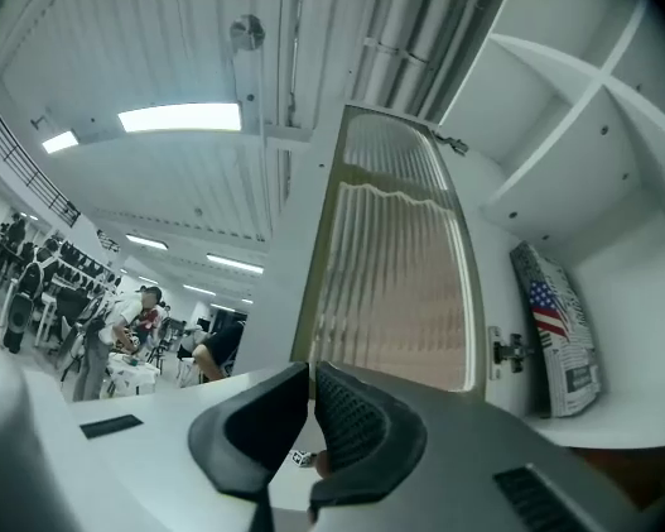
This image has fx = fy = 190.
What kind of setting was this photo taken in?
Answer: It was taken in a large indoor workspace with a high ceiling, where people and equipment are visible in the background.
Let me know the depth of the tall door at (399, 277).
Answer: Maybe 209 millimetres.
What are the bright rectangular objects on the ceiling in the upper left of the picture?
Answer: They are ceiling lights.
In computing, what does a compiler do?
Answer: A compiler translates source code written in a programming language into another form, often machine code that a computer can run.
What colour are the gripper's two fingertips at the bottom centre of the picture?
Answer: Black
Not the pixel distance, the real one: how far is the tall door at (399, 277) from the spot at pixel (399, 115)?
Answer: Somewhere around 445 millimetres.
